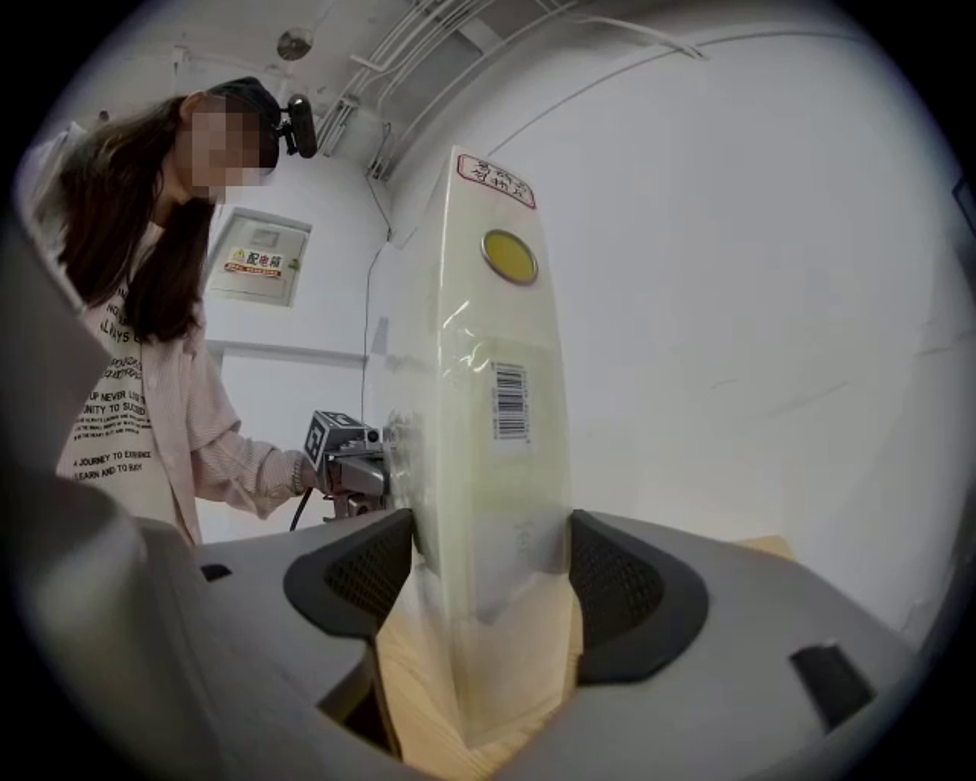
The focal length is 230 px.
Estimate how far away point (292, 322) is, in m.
0.772
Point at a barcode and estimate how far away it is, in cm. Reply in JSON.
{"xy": [511, 401], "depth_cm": 9.7}
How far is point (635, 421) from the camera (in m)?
0.410
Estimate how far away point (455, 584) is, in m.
0.078
